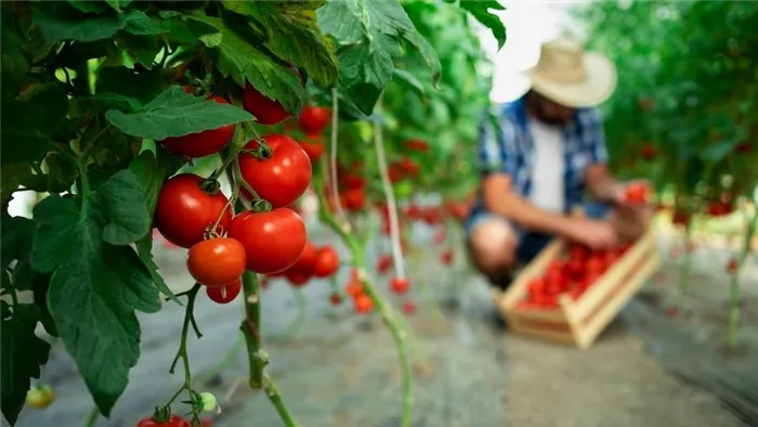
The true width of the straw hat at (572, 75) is 1 foot.
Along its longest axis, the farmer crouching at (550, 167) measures 3 feet.
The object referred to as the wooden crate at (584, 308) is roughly 2 feet long.
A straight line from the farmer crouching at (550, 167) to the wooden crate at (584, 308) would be 3 feet long.
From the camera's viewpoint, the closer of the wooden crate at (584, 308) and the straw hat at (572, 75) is the wooden crate.
